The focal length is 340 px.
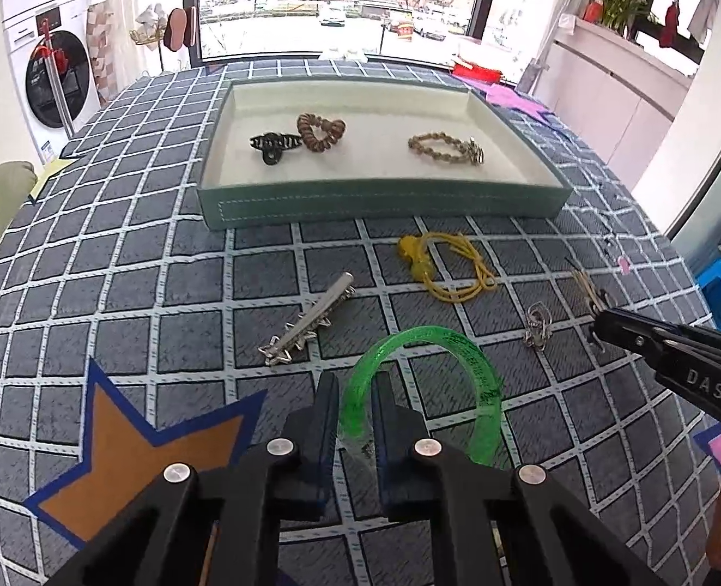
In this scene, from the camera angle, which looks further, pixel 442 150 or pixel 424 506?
pixel 442 150

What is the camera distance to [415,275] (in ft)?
0.638

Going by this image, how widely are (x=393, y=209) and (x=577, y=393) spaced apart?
16.9cm

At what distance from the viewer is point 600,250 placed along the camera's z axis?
24.8 centimetres

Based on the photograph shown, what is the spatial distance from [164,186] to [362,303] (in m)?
0.189

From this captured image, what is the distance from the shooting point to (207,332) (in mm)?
161

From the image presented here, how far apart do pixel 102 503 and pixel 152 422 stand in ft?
0.173

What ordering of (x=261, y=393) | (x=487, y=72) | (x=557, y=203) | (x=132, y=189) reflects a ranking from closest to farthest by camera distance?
(x=261, y=393) → (x=132, y=189) → (x=557, y=203) → (x=487, y=72)

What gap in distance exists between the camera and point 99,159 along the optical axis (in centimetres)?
25.1

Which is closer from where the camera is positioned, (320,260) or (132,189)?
(320,260)

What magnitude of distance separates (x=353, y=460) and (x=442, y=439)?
0.140 feet

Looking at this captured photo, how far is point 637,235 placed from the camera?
0.277m

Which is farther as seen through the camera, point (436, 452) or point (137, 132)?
point (137, 132)

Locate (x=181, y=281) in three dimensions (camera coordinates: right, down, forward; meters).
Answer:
(-0.105, -0.007, 0.178)

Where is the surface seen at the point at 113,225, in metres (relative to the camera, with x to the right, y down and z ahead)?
(-0.185, -0.051, 0.199)

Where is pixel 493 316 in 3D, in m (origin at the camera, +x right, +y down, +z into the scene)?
(0.079, 0.014, 0.190)

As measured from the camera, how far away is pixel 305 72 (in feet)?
1.351

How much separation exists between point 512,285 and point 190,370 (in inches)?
7.78

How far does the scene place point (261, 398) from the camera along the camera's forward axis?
0.480 feet

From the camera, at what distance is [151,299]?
6.61 inches

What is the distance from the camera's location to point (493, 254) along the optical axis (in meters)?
0.221

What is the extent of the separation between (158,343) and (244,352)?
0.162ft

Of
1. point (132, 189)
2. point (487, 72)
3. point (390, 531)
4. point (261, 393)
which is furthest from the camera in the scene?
point (487, 72)
